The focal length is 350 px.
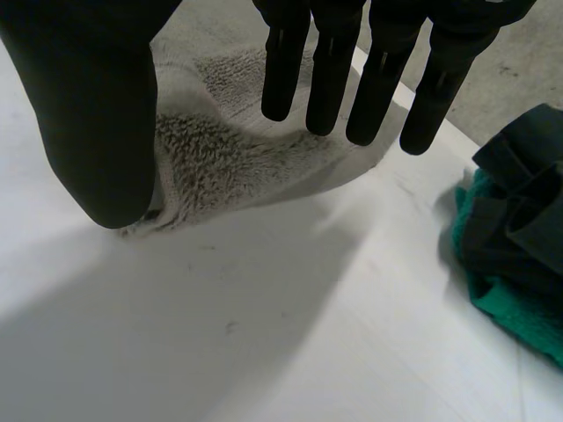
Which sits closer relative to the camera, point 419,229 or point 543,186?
point 543,186

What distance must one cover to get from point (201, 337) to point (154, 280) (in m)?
0.026

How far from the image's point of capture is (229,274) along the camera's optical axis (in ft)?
0.459

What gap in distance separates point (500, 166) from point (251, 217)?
0.173m

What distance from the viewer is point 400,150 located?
1.126ft

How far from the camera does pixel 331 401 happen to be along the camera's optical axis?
125 millimetres

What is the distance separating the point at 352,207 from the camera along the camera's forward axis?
22.4 cm

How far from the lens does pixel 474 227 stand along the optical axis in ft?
0.682

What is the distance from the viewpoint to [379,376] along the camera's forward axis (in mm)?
144

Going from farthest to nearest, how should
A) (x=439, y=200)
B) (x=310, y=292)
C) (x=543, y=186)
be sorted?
(x=439, y=200), (x=543, y=186), (x=310, y=292)

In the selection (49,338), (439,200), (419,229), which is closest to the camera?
(49,338)

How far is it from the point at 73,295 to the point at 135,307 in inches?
0.72

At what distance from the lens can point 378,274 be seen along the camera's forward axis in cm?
19.0

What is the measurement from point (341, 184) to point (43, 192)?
0.561 ft

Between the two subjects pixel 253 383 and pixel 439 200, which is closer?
pixel 253 383

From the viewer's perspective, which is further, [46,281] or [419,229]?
[419,229]

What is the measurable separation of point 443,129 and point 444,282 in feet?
1.255

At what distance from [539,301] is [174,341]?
0.210m

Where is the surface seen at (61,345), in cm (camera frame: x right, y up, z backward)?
(-6.0, -3.8, -9.4)

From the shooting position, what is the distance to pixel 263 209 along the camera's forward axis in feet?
0.582

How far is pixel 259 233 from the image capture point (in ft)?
0.540

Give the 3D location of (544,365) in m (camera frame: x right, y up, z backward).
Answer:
(0.165, -0.098, -0.213)

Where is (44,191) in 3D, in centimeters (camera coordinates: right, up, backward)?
(-8.3, 0.6, -12.2)
